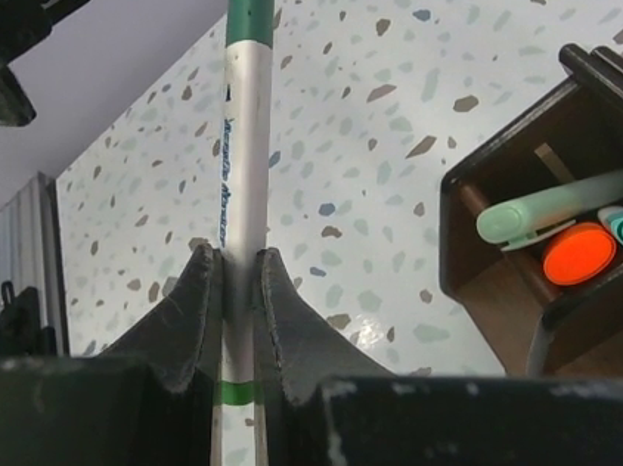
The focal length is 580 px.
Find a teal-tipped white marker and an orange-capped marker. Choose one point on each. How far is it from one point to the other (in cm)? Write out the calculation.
Teal-tipped white marker: pixel (248, 68), depth ≈ 13.9 cm
Orange-capped marker: pixel (579, 252), depth ≈ 21.0 cm
Offset across the image ≈ 13.2 cm
Depth offset = 21.0 − 13.9 = 7.1 cm
Total distance = √(offset across the image² + depth offset²) = √(13.2² + 7.1²) = 15.0 cm
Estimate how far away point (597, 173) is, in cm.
28.1
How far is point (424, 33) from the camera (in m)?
0.495
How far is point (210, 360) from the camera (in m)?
0.079
